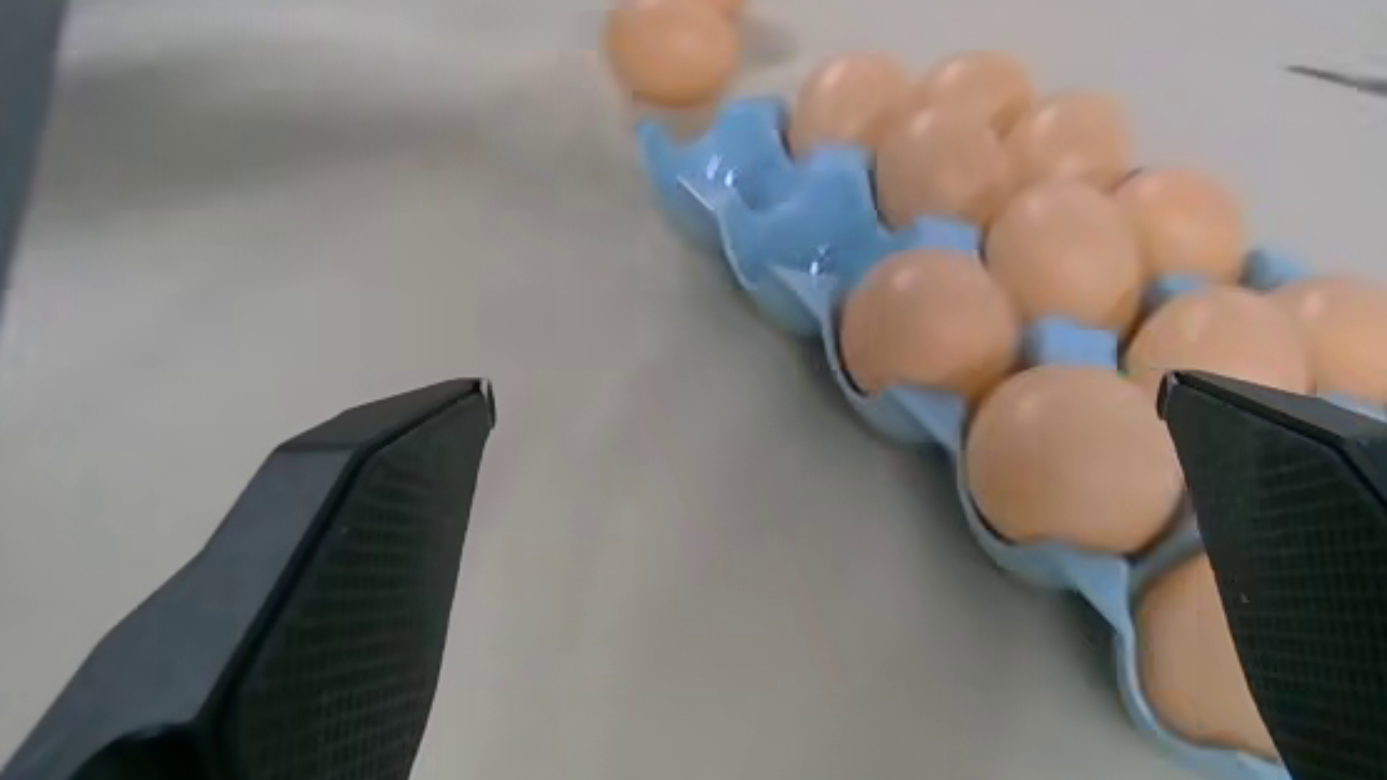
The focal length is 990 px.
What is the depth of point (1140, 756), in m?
0.19
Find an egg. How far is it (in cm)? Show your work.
Position in the image: (1073, 461)
Edge pixels: (1065, 542), (1085, 368)
Size in pixels = sqrt((1085 - 1065)^2 + (542 - 368)^2) = 175 px
True size ≈ 3.5 cm
Depth = focal length * true size / size in pixels = 990 * 3.5 / 175 = 19.8 cm
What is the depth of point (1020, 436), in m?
0.19
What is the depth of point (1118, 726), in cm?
19.9
